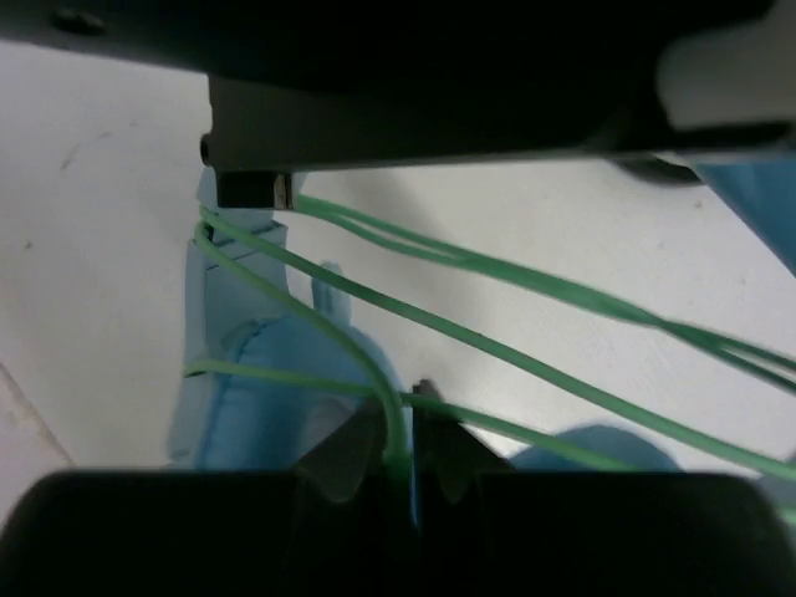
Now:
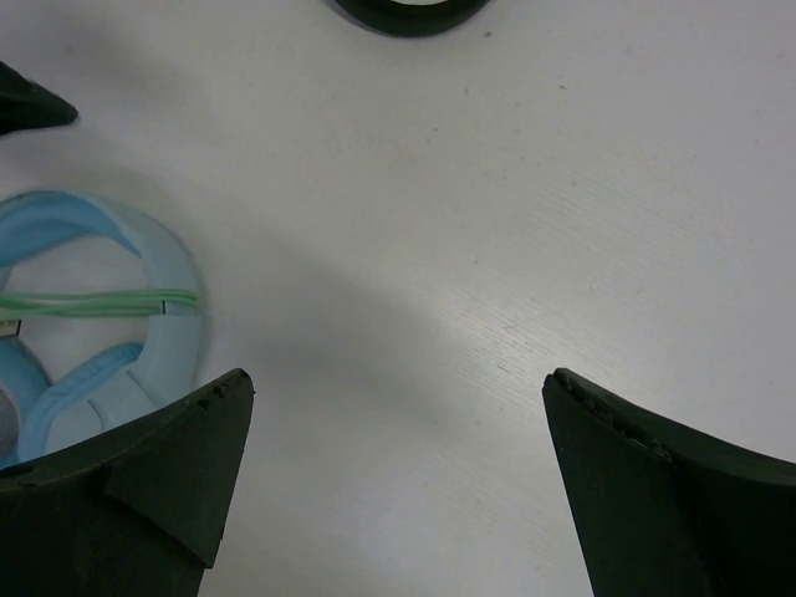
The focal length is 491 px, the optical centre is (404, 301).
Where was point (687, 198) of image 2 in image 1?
out of view
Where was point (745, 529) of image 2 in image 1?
on the gripper
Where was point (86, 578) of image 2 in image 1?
on the gripper
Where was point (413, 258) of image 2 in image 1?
[548, 361]
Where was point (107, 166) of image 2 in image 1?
hidden
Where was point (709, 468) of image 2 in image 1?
on the gripper
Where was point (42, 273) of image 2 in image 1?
[186, 219]
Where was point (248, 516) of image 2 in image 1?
hidden
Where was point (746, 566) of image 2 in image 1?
on the gripper
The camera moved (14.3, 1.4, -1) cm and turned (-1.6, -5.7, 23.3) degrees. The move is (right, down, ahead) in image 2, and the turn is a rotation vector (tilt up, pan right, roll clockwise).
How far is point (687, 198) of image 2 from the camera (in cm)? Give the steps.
Match in image 1: out of view, so can't triangulate
Depth by eye ≈ 36.0 cm
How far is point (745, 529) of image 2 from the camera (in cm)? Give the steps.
Match in image 1: it moves with the camera, so can't triangulate
Depth by eye ≈ 6.2 cm
